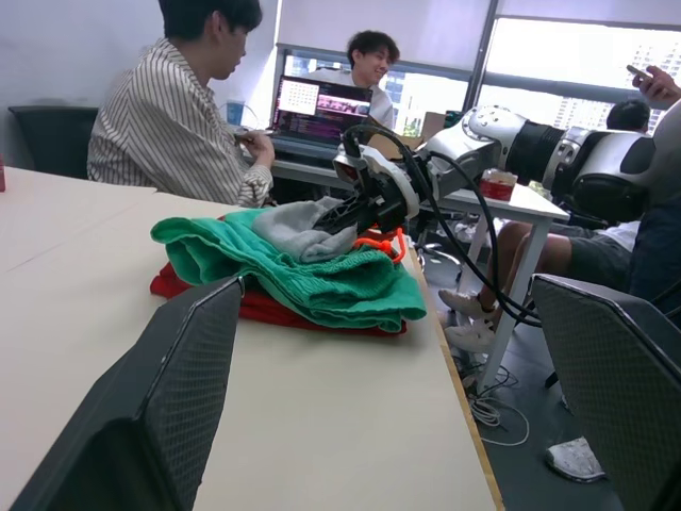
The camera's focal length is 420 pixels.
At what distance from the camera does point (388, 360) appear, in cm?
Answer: 33
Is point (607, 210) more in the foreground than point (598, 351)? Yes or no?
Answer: No.
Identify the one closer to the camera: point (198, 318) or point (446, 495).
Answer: point (198, 318)
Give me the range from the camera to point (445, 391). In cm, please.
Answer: 31
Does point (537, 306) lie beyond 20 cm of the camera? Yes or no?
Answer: No.
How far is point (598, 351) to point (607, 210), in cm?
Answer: 33
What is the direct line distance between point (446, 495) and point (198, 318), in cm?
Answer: 21
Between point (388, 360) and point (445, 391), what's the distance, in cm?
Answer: 5
